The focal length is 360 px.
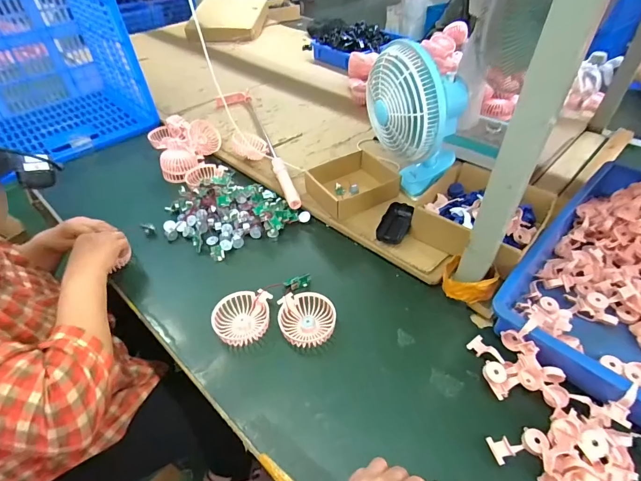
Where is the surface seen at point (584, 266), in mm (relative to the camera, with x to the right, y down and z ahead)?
(448, 45, 616)

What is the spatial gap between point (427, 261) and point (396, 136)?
0.756 feet

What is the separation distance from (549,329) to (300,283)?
383 millimetres

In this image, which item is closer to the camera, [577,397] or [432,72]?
[577,397]

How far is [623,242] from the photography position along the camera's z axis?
24.22 inches

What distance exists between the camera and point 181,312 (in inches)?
27.06

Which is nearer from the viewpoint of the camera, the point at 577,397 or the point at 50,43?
the point at 577,397

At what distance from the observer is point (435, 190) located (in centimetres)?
72.7

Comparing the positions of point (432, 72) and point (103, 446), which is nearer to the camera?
point (432, 72)

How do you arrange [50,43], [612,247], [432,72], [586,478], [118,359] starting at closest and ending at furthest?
[586,478], [432,72], [612,247], [118,359], [50,43]

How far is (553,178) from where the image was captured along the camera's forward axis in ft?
2.663

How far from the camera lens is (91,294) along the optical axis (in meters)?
0.555

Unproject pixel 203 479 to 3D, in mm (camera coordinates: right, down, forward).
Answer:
(-320, 656, 994)

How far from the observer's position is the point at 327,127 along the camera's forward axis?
1.009m

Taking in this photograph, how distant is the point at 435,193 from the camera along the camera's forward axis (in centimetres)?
72.0

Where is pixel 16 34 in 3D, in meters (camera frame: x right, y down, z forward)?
(-0.883, -0.599, 1.053)

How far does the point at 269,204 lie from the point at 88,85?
920 millimetres

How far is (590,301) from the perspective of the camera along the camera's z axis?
0.556 m

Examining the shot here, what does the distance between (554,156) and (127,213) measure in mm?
1058

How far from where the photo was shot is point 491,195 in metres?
0.486

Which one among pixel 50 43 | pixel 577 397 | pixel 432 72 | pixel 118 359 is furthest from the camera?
pixel 50 43

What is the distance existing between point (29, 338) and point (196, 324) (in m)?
0.247

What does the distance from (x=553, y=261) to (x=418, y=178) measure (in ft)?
0.975
